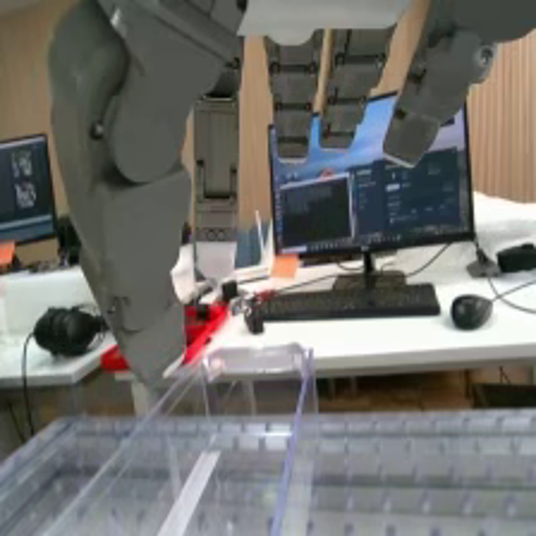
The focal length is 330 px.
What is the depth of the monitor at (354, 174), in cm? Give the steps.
Actual span: about 52.5 cm
Opposite edges: (273, 181), (469, 166)
Apparent span = sqrt((469 - 273)^2 + (181 - 166)^2) = 197 px
Distance from the camera = focal length * actual span / apparent span = 330 * 52.5 / 197 = 87.9 cm
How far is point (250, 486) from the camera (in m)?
0.241
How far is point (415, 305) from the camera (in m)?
0.699
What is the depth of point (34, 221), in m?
1.334
